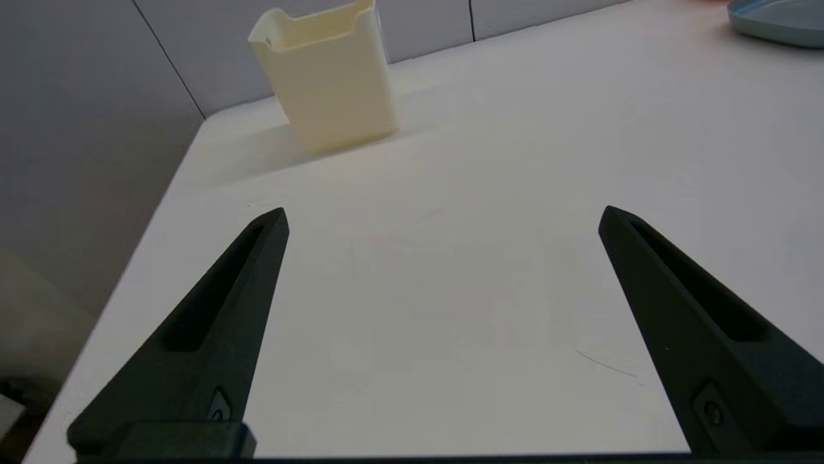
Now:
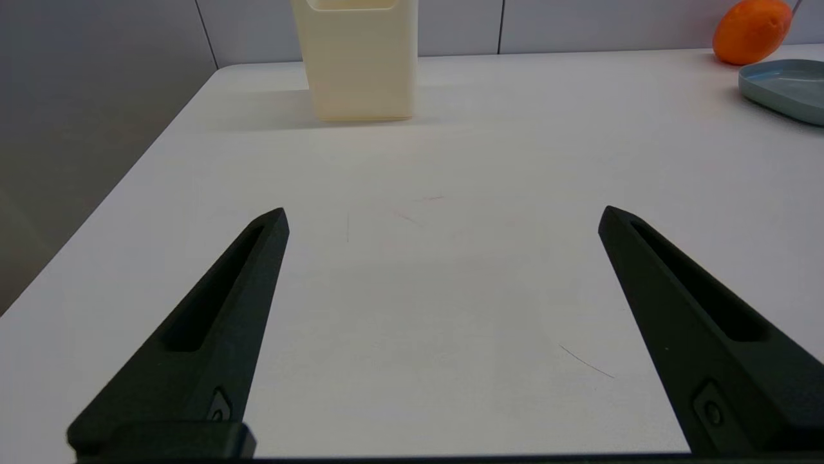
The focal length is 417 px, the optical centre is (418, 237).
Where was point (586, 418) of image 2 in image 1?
[611, 426]
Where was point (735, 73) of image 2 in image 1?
[724, 8]
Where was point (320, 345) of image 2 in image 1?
[341, 393]
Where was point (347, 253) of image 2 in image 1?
[353, 291]
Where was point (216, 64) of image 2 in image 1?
[202, 114]
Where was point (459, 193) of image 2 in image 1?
[454, 204]
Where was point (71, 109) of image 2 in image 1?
[80, 185]
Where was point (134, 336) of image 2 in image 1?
hidden
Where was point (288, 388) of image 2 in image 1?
[316, 442]
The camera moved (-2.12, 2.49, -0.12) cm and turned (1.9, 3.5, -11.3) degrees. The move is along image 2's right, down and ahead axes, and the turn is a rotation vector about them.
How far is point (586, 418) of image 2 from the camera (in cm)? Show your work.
Same point in image 1: (611, 426)
Lens distortion: small
With the camera's turn undone = (611, 426) rotated by (-1.9, -3.5, 11.3) degrees = (543, 470)
Disparity in y = 470 − 418 = 52 px
Pixels from centre = 470 − 237 = 233 px
Depth = (focal length × move down − pixels from centre × move ahead) / disparity = (417 × 2.49 − 233 × (-0.12)) / 52 = (1038.33 − (-27.96)) / 52 = 1066.29 / 52 = 20.5 cm
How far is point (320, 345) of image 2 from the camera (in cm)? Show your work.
Same point in image 1: (341, 393)
Lens distortion: small
With the camera's turn undone = (341, 393) rotated by (-1.9, -3.5, 11.3) degrees = (282, 390)
Disparity in y = 390 − 345 = 45 px
Pixels from centre = 390 − 237 = 153 px
Depth = (focal length × move down − pixels from centre × move ahead) / disparity = (417 × 2.49 − 153 × (-0.12)) / 45 = (1038.33 − (-18.36)) / 45 = 1056.69 / 45 = 23.5 cm
